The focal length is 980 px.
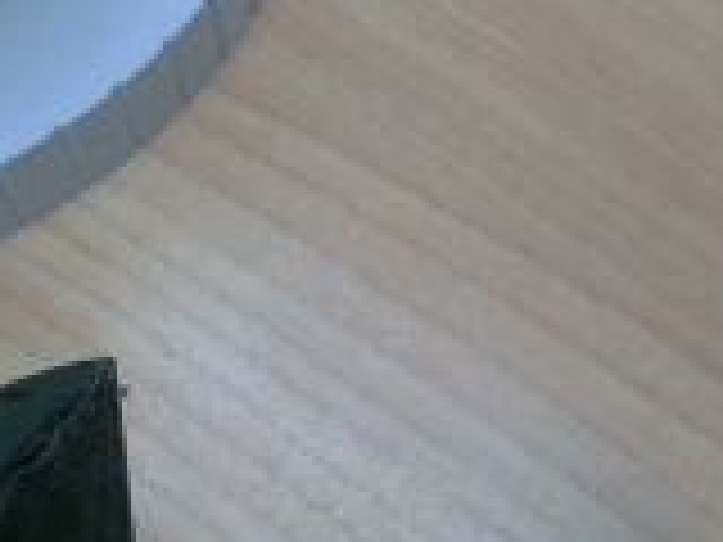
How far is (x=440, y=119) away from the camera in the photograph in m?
0.156

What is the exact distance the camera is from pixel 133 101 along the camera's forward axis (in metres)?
0.144

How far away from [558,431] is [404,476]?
23mm

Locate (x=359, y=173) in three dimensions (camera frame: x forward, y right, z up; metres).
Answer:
(0.152, 0.000, 0.015)

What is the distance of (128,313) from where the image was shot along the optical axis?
141mm

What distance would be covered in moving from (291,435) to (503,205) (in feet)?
0.157

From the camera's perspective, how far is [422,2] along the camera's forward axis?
16.6 cm

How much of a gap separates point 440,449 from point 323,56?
6.7cm

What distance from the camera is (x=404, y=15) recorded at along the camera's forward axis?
165 millimetres

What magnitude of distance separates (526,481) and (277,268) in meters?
0.047

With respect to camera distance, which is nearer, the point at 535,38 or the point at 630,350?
the point at 630,350

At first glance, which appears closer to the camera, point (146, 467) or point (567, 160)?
point (146, 467)

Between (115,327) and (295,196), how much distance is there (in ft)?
0.107

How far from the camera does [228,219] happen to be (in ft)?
0.484

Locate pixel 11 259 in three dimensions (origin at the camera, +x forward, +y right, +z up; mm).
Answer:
(144, -49, 1)

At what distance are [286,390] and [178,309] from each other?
0.020 m

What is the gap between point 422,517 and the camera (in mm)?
129

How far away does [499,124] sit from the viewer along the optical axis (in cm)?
15.6

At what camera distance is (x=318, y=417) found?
0.442 feet

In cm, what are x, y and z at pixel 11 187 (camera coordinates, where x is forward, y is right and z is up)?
(13.8, -4.7, 1.1)
